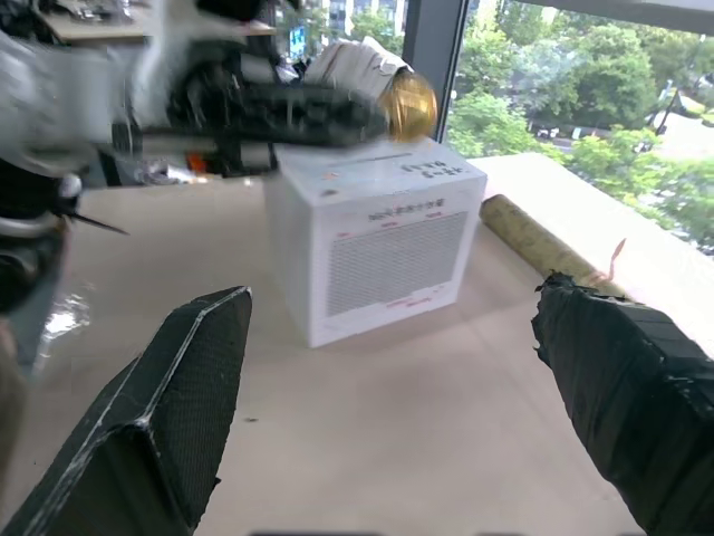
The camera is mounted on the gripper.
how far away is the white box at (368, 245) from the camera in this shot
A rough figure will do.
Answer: Estimated at 35 centimetres.
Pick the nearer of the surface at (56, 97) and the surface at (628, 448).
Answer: The surface at (628, 448) is the nearer one.
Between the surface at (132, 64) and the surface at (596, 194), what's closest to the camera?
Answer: It's the surface at (132, 64).
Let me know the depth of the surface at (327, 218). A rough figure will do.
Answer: It's roughly 32 centimetres from the lens.
